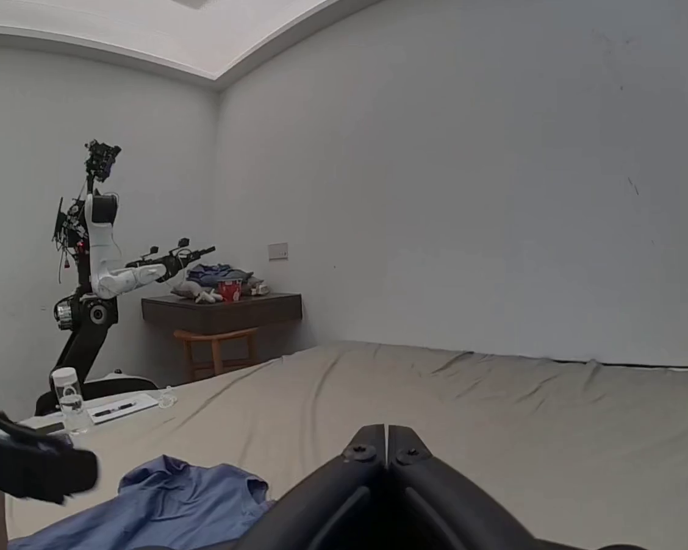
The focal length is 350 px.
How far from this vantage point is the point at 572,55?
976mm

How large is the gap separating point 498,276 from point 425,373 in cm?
47.7

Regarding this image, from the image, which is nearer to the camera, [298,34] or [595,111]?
[595,111]

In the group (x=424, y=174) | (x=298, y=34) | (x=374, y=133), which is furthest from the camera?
(x=298, y=34)

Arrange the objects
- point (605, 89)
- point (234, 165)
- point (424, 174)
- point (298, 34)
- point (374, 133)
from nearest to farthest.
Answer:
point (605, 89) < point (424, 174) < point (374, 133) < point (298, 34) < point (234, 165)

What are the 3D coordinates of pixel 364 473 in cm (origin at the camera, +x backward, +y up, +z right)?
(-8.1, -5.2, 0.4)

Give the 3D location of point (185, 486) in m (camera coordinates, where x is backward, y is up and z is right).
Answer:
(-0.506, -0.371, -0.295)

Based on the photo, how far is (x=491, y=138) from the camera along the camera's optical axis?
123.1cm

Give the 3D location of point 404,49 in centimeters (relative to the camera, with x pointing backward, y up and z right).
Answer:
(-145.7, 111.3, 26.7)

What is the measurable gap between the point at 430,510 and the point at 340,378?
110.1 centimetres

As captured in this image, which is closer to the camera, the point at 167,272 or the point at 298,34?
the point at 167,272

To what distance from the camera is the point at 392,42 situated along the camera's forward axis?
149.6 cm

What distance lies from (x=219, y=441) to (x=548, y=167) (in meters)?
1.357

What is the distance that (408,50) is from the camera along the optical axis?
4.725 ft

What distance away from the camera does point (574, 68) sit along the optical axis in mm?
980

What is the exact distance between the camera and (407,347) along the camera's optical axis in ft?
4.825

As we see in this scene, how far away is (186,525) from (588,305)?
4.287 ft

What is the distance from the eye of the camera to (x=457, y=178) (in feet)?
4.370

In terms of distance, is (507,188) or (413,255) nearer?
(507,188)

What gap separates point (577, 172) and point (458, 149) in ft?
1.632

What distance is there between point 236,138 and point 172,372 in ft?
5.533

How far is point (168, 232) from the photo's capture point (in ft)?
7.381

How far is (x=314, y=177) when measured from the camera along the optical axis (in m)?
1.827
